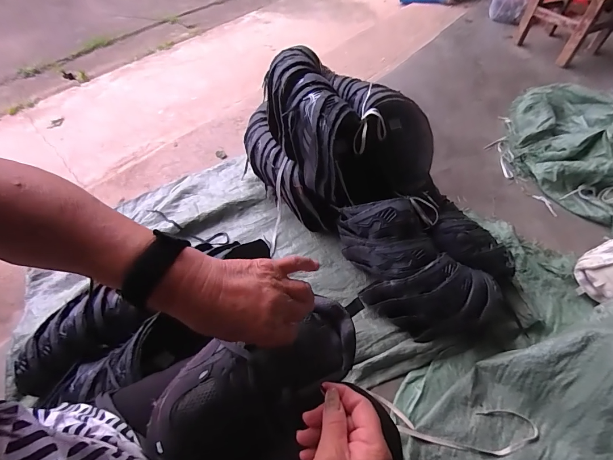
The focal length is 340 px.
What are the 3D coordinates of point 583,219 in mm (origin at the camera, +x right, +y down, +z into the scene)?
(857, -33, 1054)

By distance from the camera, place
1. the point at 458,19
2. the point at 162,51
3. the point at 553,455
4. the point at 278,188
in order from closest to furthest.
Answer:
the point at 553,455 → the point at 278,188 → the point at 162,51 → the point at 458,19

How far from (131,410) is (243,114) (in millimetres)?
1307

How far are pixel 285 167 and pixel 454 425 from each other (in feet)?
2.370

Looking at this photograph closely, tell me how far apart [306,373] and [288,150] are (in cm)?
65.4

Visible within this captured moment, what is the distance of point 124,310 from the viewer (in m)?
0.728

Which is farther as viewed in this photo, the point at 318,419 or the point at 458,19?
the point at 458,19

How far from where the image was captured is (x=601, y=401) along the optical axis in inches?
24.47

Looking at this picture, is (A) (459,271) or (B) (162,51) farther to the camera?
(B) (162,51)

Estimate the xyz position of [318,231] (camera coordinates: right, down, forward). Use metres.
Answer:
(0.034, 0.006, 0.981)

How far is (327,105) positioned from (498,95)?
1.167 metres

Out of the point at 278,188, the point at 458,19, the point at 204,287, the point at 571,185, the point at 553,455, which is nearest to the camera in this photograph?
the point at 204,287

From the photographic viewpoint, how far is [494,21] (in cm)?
209.6

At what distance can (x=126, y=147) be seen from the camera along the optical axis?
135.6 cm

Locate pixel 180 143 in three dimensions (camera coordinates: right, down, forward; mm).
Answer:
(-496, -341, 1342)

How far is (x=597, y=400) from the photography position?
2.057 feet

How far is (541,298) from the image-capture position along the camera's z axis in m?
0.885

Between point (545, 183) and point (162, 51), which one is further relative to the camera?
point (162, 51)

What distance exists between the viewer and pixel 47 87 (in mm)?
1717

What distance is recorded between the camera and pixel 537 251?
968mm

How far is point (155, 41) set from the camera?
2.245 m

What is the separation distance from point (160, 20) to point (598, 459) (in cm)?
298.0

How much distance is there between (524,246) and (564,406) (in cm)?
44.4
